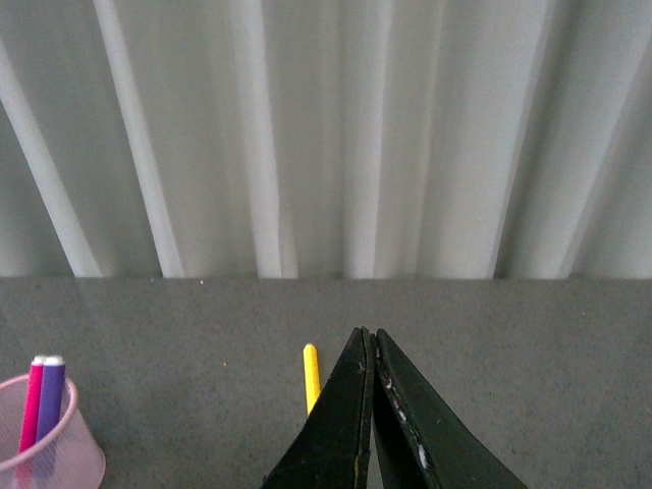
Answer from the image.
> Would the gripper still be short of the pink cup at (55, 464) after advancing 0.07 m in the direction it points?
Yep.
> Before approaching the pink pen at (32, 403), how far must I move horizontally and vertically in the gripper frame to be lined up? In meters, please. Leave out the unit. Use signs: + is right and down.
(-0.242, 0.197)
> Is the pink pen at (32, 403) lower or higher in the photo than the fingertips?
Lower.
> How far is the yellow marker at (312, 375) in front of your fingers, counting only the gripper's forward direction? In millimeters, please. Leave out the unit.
242
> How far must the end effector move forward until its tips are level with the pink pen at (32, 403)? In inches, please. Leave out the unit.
5.4
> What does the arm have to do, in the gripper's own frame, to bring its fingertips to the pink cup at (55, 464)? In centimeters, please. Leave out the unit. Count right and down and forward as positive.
(-21.8, 22.9, 10.9)
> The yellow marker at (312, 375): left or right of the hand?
left
